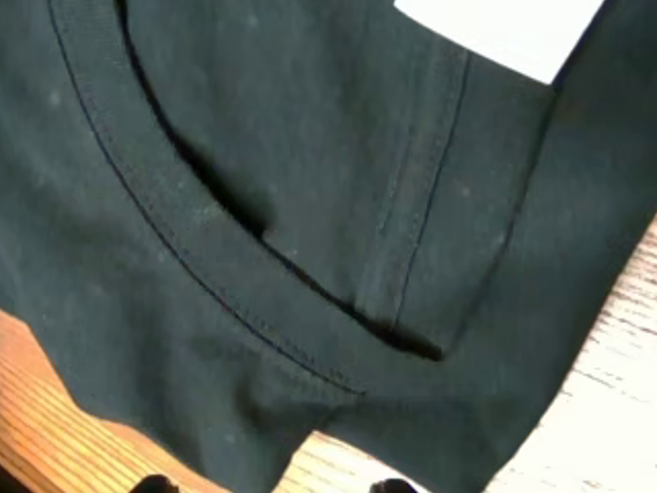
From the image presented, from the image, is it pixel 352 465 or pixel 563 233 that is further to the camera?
pixel 352 465

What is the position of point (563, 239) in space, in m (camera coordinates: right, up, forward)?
(0.054, 0.002, 0.158)

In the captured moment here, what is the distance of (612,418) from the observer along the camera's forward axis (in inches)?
6.70

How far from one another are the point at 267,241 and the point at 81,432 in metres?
0.177

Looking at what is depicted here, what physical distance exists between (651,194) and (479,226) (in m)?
0.037

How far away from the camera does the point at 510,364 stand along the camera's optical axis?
174mm

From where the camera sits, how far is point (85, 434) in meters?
0.308

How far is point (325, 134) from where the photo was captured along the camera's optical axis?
0.580 feet

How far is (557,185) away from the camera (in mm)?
155

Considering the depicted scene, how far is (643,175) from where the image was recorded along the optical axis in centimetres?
14.7

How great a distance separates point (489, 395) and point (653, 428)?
3.9 cm

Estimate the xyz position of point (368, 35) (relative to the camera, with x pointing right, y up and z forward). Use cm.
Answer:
(0.9, 5.1, 16.5)

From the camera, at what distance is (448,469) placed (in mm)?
191

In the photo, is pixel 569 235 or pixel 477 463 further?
pixel 477 463

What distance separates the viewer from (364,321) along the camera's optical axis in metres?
0.186

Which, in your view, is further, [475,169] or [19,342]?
[19,342]

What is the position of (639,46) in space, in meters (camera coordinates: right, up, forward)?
(0.061, 0.040, 0.139)

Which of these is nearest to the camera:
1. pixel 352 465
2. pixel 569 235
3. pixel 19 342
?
pixel 569 235

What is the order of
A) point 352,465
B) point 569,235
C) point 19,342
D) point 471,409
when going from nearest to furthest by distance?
1. point 569,235
2. point 471,409
3. point 352,465
4. point 19,342

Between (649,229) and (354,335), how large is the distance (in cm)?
7.8

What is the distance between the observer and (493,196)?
0.525 ft

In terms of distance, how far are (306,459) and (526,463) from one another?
0.079 m

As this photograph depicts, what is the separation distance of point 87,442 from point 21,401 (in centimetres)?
5.2
